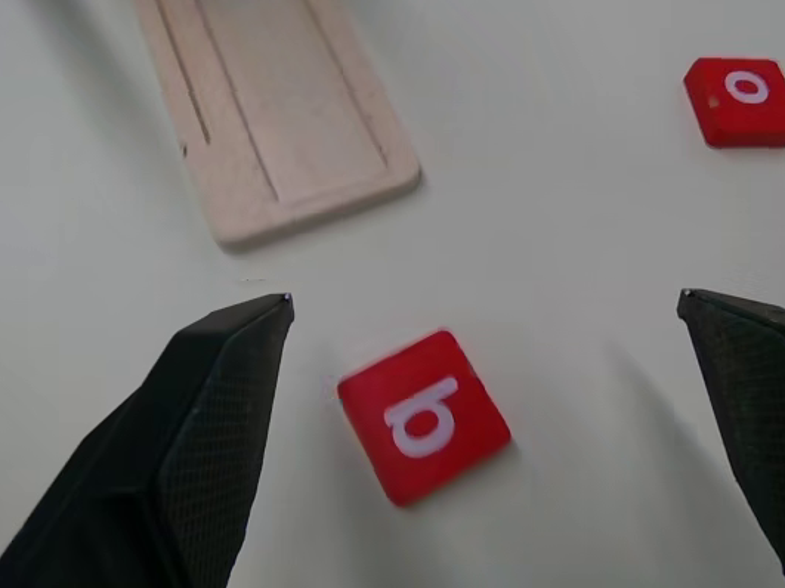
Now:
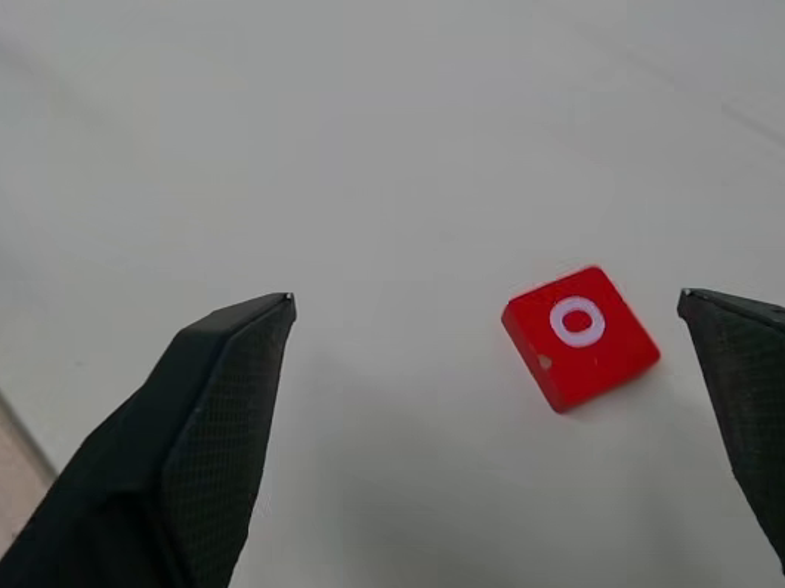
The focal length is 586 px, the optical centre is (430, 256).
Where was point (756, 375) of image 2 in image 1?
on the gripper
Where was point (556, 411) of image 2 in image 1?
[714, 146]
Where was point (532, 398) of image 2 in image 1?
[698, 134]
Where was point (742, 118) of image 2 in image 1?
out of view
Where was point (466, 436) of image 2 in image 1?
[641, 132]
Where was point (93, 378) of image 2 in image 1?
[391, 11]
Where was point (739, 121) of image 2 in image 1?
out of view
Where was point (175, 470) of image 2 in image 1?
on the gripper
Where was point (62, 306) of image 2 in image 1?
out of view
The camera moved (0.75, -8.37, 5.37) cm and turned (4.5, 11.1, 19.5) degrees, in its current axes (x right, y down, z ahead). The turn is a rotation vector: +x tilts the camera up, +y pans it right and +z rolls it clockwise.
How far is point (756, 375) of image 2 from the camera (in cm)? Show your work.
Match in image 1: it moves with the camera, so can't triangulate
Depth by eye ≈ 8.1 cm
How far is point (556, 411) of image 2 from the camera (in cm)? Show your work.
Match in image 1: (714, 146)
Lens distortion: small
With the camera's turn undone = (714, 146) rotated by (-4.5, -11.1, -19.5) degrees = (543, 135)
Shift in y = 135 - 411 = -276 px
Pixels from centre = 135 - 256 = -121 px
Depth = (focal length · move down - pixels from centre · move ahead) / shift = (586 · (-8.37) - (-121) · 5.37) / (-276) = (-4904.82 - (-649.77)) / (-276) = -4255.05 / (-276) = 15.4 cm
